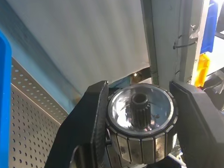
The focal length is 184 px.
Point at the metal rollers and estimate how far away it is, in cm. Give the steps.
Pixel: (140, 123)
Opposite edges: (136, 163), (145, 84)
Size in the image = √((145 - 136)² + (163 - 84)²) = 80 px
Physical size ≈ 3.7 cm
Depth = focal length × physical size / size in the image = 184 × 3.7 / 80 = 8.5 cm
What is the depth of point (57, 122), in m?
0.516
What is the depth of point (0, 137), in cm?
17.6
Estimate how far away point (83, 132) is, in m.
0.062
